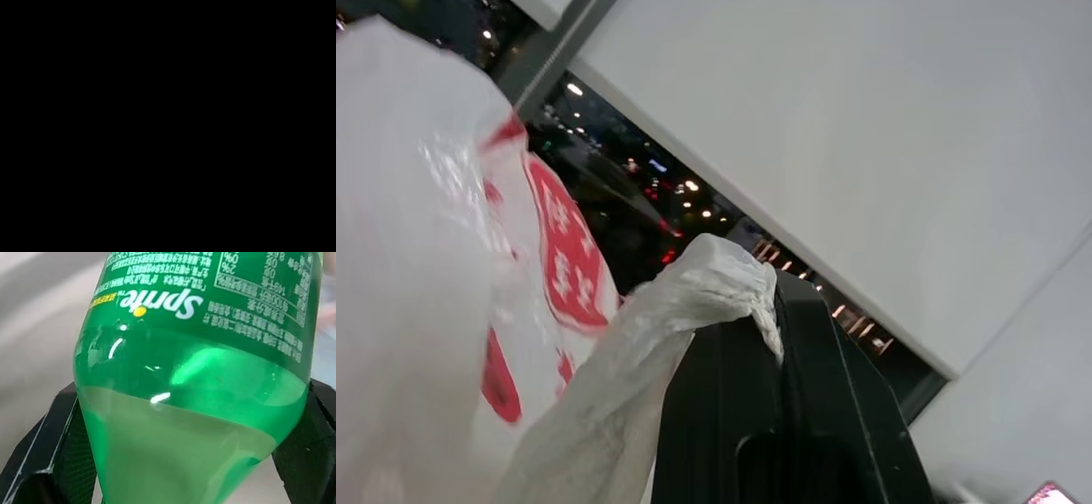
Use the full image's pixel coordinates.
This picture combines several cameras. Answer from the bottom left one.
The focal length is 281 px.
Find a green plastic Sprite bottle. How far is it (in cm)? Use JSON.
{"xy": [204, 331], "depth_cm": 5.3}
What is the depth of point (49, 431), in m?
0.06
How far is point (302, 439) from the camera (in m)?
0.07
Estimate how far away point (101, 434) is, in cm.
6.1
